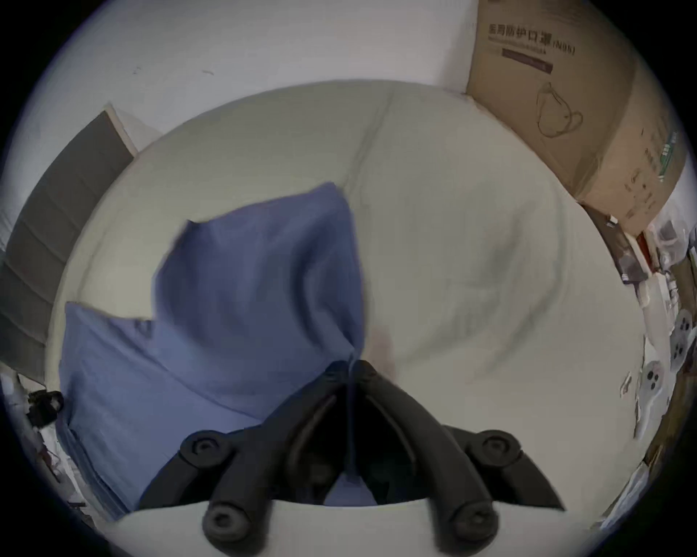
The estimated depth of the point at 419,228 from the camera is six inches.
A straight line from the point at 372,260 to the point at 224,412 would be six inches long.
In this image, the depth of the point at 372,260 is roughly six inches.
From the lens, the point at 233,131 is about twelve inches away.
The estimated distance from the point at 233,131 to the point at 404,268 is seventeen inches.
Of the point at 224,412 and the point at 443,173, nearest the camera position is the point at 224,412.
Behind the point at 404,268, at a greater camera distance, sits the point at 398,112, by six inches.
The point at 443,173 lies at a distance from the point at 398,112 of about eight inches.
